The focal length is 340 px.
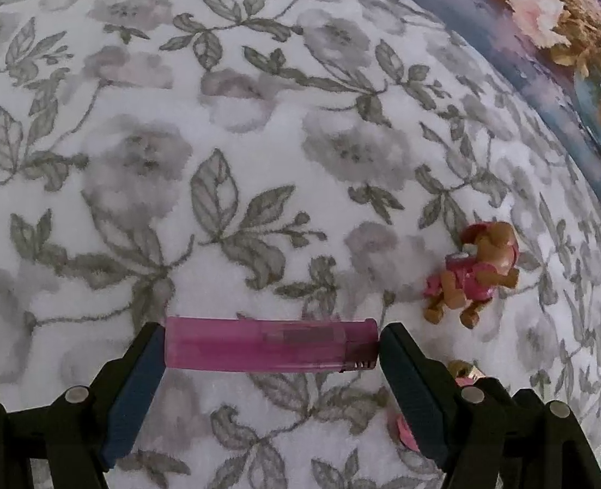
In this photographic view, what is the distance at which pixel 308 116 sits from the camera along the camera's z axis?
0.654 feet

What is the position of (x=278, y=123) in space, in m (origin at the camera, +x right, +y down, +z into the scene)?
(-0.012, -0.073, 0.193)

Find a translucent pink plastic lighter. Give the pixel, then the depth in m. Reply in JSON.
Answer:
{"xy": [270, 347], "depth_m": 0.116}

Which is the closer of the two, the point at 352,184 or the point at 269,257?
the point at 269,257

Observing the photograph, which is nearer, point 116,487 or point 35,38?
point 116,487

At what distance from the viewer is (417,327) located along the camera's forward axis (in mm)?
193

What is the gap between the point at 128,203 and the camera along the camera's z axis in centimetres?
16.0

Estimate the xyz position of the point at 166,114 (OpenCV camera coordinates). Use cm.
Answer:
(-7.8, -7.7, 17.7)

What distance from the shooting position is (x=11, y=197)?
13.8cm

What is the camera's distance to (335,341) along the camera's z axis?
0.390 ft

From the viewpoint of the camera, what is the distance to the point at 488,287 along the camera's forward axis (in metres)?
0.178

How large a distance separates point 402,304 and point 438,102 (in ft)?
0.575

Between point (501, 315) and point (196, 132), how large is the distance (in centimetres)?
24.4

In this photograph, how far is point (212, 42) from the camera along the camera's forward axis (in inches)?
8.00

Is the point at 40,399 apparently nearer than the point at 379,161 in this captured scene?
Yes

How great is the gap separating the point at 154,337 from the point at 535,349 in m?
0.281

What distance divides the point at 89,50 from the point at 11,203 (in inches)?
4.81

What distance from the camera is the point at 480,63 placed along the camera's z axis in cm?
30.2
